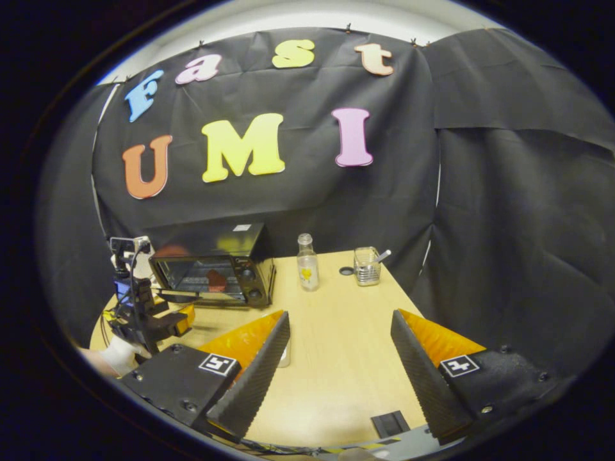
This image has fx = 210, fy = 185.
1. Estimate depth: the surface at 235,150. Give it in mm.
748
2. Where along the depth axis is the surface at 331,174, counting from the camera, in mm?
789
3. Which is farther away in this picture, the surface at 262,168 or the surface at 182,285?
surface at 262,168
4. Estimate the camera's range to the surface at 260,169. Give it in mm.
783
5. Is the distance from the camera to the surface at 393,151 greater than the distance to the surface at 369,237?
No
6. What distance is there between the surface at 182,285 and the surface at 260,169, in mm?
572
